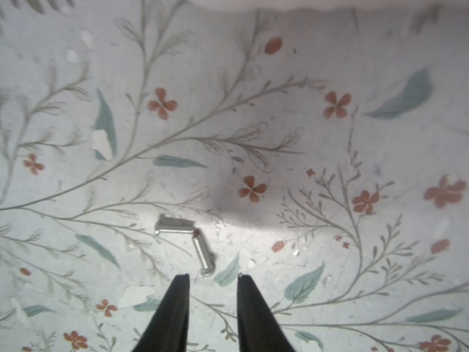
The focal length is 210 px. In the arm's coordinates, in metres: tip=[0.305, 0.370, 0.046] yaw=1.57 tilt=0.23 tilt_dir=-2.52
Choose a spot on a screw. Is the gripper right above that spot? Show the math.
Screw: pixel (205, 257)
Going straight down, the gripper lands at: (220, 242)
Offset right in the image ≈ -0.009 m
Offset up in the image ≈ -0.010 m
Image right, in the arm's axes = (cos(yaw), sin(yaw)) = (cos(1.57), sin(1.57)) = (0.001, 1.000)
Image up, in the arm's axes = (-sin(yaw), cos(yaw)) = (-1.000, 0.001)
Move = offset right × image right + offset up × image up = -0.009 × (0.001, 1.000) + (-0.010) × (-1.000, 0.001) = (0.010, -0.009) m
Goal = tip + move = (0.305, 0.370) + (0.010, -0.009) = (0.315, 0.361) m
Length of the move = √(0.010² + (-0.009)²) = 0.013 m
Lined up (within 0.02 m)? 0.013 < 0.02, so yes
